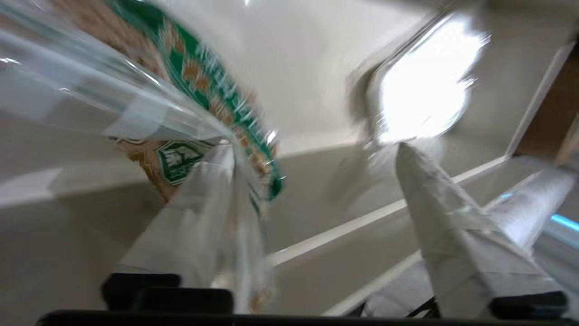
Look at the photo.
Q: Say the depth of the surface at (530, 29).
A: Close to 51.4 cm.
Q: Using depth, how far is the surface at (230, 44) from the surface at (476, 84)?
A: Approximately 52.7 cm.
Q: For my depth test, please say which of the surface at (451, 136) and the surface at (430, 29) is the farther object.
A: The surface at (451, 136) is further away.
Q: Please identify which of the surface at (258, 89) and the surface at (476, 84) is nearest the camera.
A: The surface at (258, 89) is the nearer one.
Q: please estimate depth for the surface at (395, 208)
A: The depth is 32.0 cm.
Q: Give me the depth of the surface at (230, 44).
A: Close to 32.0 cm.
